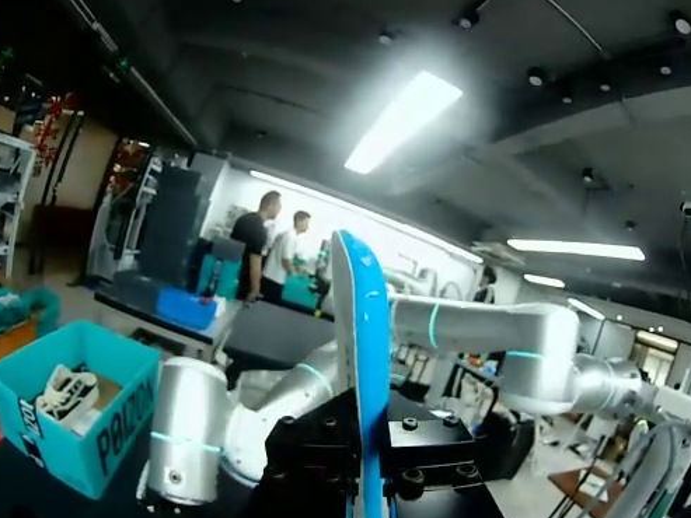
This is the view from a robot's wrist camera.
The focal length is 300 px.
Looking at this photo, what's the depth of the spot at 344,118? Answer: around 330 centimetres
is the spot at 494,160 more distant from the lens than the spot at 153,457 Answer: yes
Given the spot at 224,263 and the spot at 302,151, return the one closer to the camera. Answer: the spot at 224,263
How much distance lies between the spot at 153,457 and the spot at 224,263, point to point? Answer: around 186 centimetres
